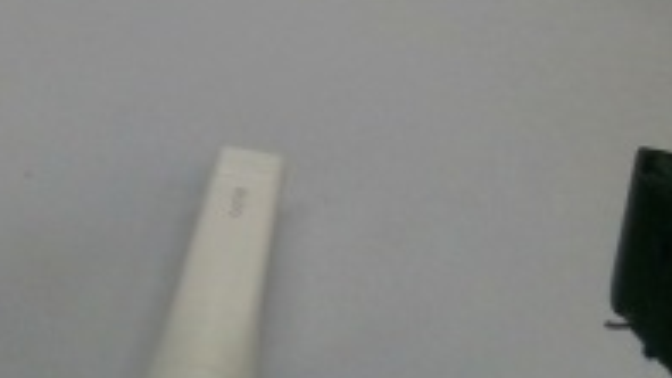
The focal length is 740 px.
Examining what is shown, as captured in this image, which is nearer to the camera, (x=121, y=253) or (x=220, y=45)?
(x=121, y=253)

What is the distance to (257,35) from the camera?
27.5 cm

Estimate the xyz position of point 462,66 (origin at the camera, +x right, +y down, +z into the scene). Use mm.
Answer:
(45, -45, 281)

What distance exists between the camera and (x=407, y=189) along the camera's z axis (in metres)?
0.231

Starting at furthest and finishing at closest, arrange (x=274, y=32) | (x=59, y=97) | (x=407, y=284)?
(x=274, y=32)
(x=59, y=97)
(x=407, y=284)

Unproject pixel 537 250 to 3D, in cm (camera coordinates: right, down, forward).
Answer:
(5.5, 1.7, 22.3)

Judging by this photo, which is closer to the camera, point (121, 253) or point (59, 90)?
point (121, 253)

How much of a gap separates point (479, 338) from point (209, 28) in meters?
0.148

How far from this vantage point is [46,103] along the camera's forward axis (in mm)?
230

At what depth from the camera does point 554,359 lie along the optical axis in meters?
0.198

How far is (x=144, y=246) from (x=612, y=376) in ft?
0.397

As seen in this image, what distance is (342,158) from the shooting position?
23.6 cm

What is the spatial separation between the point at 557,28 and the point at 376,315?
167 mm

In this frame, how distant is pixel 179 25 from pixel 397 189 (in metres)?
0.107

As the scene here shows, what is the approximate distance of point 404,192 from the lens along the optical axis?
229mm

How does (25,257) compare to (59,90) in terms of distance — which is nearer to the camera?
(25,257)

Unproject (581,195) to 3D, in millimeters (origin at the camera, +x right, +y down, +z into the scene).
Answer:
(73, 1, 242)

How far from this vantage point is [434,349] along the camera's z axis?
0.633 feet

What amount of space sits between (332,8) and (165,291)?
0.495ft

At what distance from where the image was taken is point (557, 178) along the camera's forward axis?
246 mm

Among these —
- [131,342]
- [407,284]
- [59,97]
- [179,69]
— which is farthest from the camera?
[179,69]

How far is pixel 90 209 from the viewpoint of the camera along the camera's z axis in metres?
0.203
